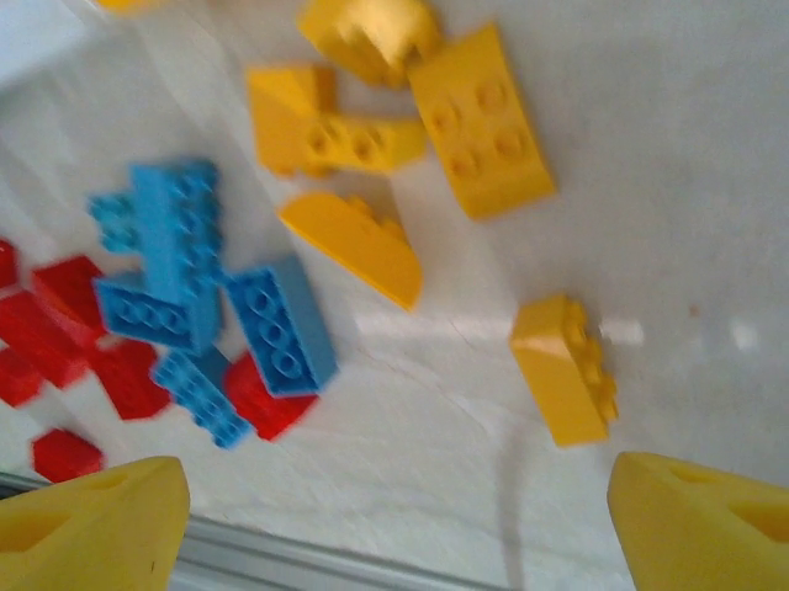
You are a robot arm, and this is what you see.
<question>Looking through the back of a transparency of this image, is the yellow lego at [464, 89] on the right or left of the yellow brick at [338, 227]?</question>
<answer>left</answer>
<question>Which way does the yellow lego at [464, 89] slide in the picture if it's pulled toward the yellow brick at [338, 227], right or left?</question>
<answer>left</answer>
